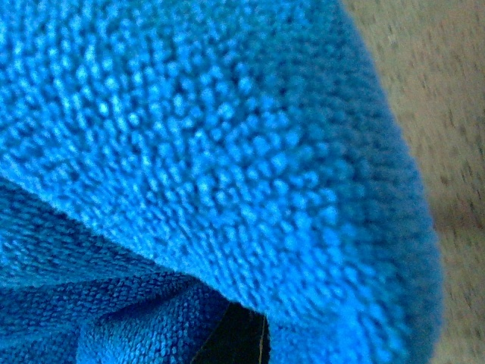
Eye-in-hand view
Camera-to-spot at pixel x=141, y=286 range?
Looks like 8.7 cm.
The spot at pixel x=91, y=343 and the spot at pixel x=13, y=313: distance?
Estimated: 2.3 cm.
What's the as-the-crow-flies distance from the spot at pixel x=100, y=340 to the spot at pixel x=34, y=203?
Just about 5.0 cm.
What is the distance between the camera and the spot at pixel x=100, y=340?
Maybe 8.8 cm.
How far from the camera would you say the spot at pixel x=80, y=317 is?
Approximately 8.8 cm.
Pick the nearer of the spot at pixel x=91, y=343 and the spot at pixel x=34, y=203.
The spot at pixel x=34, y=203 is nearer the lens.
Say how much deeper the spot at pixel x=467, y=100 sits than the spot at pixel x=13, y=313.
Roughly 5.1 cm.
